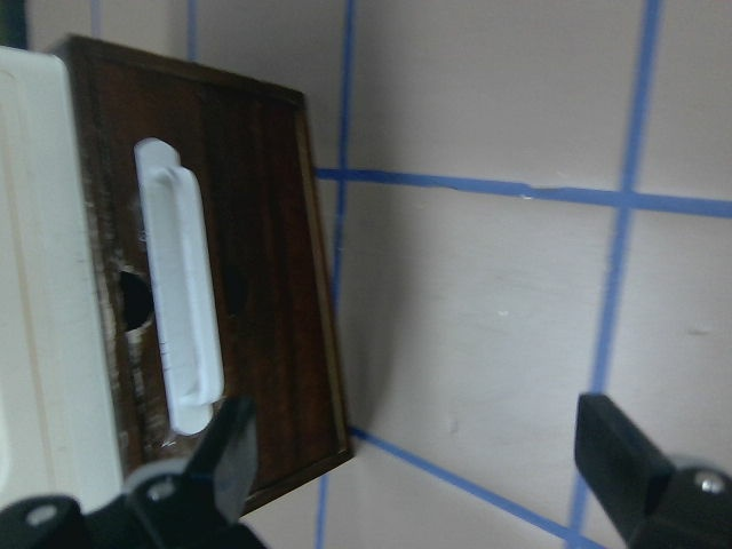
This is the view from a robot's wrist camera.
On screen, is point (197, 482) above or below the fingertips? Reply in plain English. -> Point (197, 482) appears below the fingertips in the picture.
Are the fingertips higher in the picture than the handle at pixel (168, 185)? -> No.
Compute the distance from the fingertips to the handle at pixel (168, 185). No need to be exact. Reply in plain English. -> The gap from the gripper tips to the handle is around 27 centimeters.
